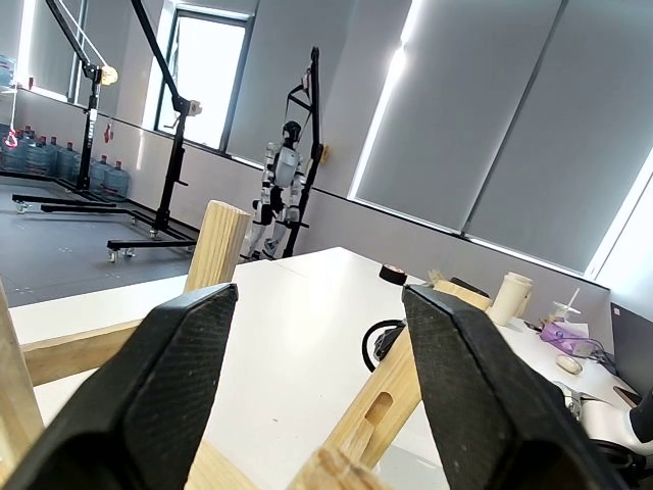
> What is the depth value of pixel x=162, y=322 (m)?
approx. 0.07 metres
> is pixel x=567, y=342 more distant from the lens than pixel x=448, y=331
yes
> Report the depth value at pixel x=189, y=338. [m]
approx. 0.07 metres
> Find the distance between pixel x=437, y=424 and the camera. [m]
approx. 0.08 metres
